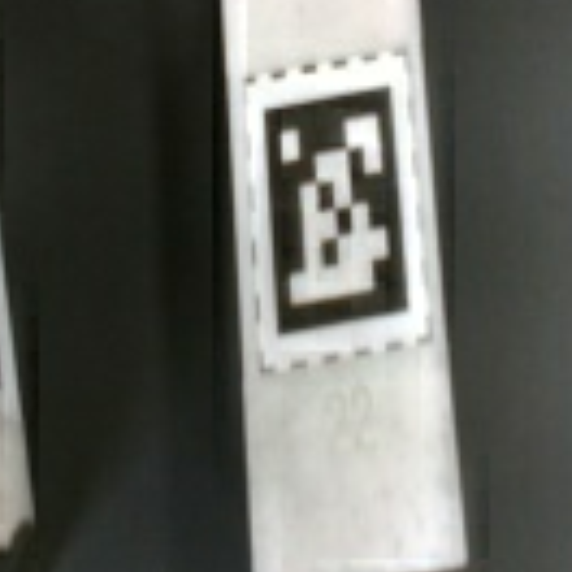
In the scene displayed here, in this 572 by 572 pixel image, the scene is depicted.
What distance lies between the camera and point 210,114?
0.137 meters

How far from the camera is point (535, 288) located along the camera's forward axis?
133mm

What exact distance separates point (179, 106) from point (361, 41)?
0.046m

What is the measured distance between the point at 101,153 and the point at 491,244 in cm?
7.8

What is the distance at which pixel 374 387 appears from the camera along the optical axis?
102mm

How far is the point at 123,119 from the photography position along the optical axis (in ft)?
0.451

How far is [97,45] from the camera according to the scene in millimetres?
139

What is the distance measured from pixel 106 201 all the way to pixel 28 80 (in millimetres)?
22

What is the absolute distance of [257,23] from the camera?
4.22 inches

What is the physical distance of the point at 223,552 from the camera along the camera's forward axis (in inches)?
5.12

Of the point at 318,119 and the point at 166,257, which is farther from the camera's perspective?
the point at 166,257

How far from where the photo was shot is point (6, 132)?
0.138 meters

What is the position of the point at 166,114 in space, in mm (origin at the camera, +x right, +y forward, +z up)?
(-24, 138, 19)

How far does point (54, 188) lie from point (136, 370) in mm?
27

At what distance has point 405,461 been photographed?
0.331ft

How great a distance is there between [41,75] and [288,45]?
59 millimetres

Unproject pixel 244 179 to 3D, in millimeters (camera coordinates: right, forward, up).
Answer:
(-6, 106, 9)

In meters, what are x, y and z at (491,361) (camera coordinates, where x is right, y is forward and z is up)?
(0.040, 0.132, -0.008)

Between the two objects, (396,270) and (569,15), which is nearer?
(396,270)

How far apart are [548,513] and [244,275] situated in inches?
2.59

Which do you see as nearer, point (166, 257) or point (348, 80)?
point (348, 80)
